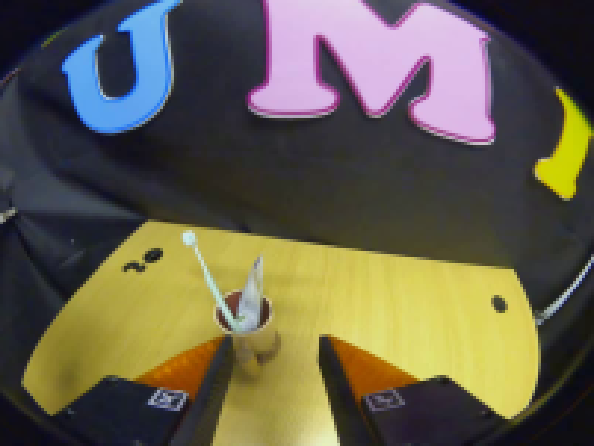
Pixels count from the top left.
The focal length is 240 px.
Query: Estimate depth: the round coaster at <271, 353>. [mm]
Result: 312
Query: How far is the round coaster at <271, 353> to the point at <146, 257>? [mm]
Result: 416
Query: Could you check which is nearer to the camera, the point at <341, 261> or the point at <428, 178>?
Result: point at <428, 178>
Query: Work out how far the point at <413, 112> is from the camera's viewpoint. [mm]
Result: 259
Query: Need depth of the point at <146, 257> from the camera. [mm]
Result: 495
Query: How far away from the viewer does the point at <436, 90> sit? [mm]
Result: 224
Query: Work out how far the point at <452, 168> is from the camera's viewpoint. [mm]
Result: 311
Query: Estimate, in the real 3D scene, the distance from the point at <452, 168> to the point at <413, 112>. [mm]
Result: 128
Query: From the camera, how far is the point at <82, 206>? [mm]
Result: 445
